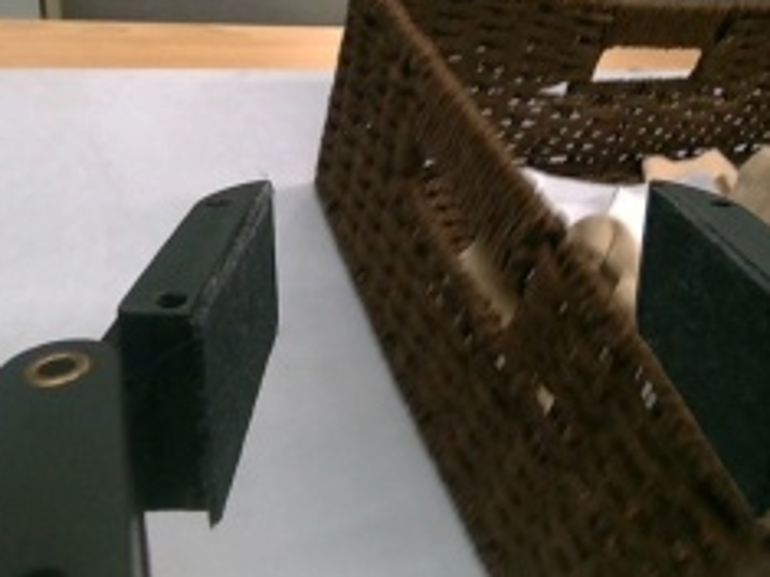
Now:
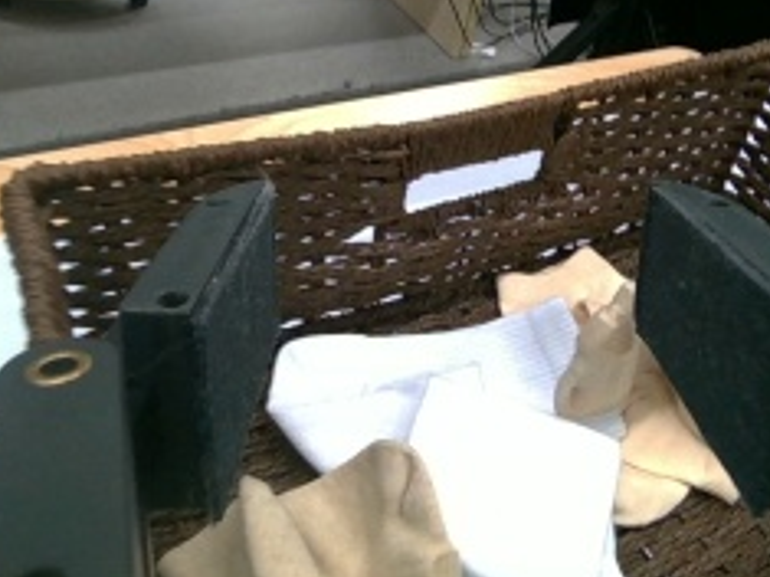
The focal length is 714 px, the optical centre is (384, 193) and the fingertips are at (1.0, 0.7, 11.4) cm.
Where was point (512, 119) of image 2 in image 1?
[691, 13]
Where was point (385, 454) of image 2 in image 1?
[596, 222]
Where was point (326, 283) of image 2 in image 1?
[523, 123]
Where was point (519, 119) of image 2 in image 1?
[695, 15]
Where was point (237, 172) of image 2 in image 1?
[496, 2]
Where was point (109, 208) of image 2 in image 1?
[413, 7]
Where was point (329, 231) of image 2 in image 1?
[538, 76]
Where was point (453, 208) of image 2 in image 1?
[626, 86]
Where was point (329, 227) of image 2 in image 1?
[539, 73]
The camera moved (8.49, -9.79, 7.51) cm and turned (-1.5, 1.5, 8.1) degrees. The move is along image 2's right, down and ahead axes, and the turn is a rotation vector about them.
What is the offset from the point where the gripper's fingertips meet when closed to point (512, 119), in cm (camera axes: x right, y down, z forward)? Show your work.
In image 1: (691, 13)
Lens distortion: small
Corrected for the turn = (691, 13) rotated by (1.5, -1.5, -8.1) degrees = (642, -45)
Shift in y = -45 - 119 = -164 px
Pixels from centre = -45 - 193 = -238 px
Depth = (focal length * move down - pixels from centre * move ahead) / shift = (714 * (-9.79) - (-238) * 7.51) / (-164) = (-6990.06 - (-1787.38)) / (-164) = -5202.68 / (-164) = 31.7 cm
Right of the camera = (x - centre x) * depth / focal length = (512 - 384) * 31.7 / 714 = 5.7 cm
Down from the camera = (y - centre y) * depth / focal length = (119 - 193) * 31.7 / 714 = -3.3 cm
From the fingertips = (right, down, depth) - fingertips = (5.7, -3.3, 31.7) - (1.0, 0.7, 11.4) = (4.7, -4.0, 20.3) cm
Between the fingers? no
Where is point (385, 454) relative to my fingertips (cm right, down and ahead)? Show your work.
In image 1: (596, 222)
Lens distortion: small
Corrected for the turn = (596, 222) rotated by (1.5, -1.5, -8.1) degrees = (576, 175)
Shift in y = 175 - 454 = -279 px
Pixels from centre = 175 - 193 = -18 px
Depth = (focal length * move down - pixels from centre * move ahead) / shift = (714 * (-9.79) - (-18) * 7.51) / (-279) = (-6990.06 - (-135.18)) / (-279) = -6854.88 / (-279) = 24.6 cm
Right of the camera = (x - centre x) * depth / focal length = (385 - 384) * 24.6 / 714 = 0.0 cm
Down from the camera = (y - centre y) * depth / focal length = (454 - 193) * 24.6 / 714 = 9.0 cm
From the fingertips = (right, down, depth) - fingertips = (0.0, 9.0, 24.6) - (1.0, 0.7, 11.4) = (-1.0, 8.3, 13.2) cm
Between the fingers? no
